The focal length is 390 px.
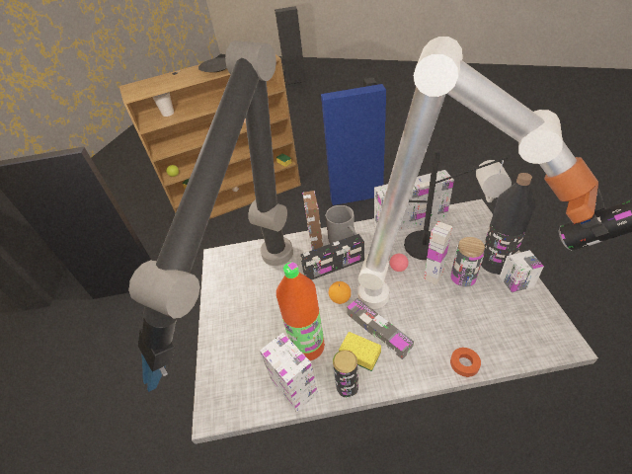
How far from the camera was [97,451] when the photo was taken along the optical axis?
1.565 m

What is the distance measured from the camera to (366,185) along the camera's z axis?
7.894 feet

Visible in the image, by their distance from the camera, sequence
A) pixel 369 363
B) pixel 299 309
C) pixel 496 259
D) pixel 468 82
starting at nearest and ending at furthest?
pixel 468 82 → pixel 299 309 → pixel 369 363 → pixel 496 259

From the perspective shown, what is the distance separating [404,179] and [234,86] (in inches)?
15.83

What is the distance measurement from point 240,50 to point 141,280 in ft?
1.758

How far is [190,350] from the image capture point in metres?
1.849

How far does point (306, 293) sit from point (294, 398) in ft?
0.772

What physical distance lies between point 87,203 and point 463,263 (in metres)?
1.549

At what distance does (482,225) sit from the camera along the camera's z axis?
4.129 ft

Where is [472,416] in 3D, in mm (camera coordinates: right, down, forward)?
(607, 695, 1522)

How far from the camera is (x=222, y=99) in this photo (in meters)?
0.815

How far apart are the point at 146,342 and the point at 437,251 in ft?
2.340

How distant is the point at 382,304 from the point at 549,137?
0.580 meters

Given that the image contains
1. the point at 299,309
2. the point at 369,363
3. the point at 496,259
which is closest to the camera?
the point at 299,309

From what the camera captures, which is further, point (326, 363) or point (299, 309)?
point (326, 363)

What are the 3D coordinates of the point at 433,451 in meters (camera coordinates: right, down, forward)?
(0.432, 0.793, 1.449)

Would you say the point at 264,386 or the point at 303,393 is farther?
the point at 264,386

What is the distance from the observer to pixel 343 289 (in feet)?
3.492

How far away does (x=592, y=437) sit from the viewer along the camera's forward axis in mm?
1429

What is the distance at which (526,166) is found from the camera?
2567 millimetres

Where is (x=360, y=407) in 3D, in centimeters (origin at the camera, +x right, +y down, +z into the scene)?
(10.3, 39.2, 90.4)

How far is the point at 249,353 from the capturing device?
1020 millimetres
